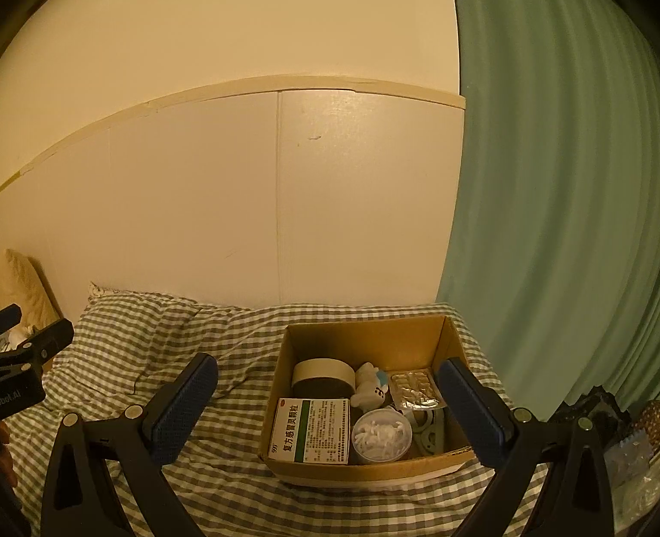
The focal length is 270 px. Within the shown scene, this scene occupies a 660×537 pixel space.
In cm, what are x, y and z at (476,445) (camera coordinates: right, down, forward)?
(4.9, 5.9, 6.5)

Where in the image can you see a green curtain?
(566, 206)

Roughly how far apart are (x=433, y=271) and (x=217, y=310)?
0.434 m

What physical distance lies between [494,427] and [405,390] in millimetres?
280

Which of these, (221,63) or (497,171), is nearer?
(221,63)

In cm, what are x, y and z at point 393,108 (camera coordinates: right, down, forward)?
(10.4, -26.7, 37.6)

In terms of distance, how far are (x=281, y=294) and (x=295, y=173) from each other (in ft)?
0.772

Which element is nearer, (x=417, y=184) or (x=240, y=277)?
(x=417, y=184)

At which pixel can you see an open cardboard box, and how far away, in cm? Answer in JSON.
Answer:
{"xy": [364, 335], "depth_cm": 33.6}

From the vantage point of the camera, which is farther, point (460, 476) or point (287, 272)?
point (287, 272)

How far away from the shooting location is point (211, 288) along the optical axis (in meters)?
0.516

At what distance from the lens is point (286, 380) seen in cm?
29.2

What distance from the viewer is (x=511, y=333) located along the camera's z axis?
640mm

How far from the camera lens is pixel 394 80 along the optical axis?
1.166 ft

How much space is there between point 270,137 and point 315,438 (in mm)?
430

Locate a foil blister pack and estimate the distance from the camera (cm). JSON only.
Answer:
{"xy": [416, 389], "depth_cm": 31.6}

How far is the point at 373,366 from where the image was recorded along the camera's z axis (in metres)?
0.364

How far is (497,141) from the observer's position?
0.419m

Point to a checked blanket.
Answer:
[226, 499]

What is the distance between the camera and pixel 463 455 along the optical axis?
0.577ft

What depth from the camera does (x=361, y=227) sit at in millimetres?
466
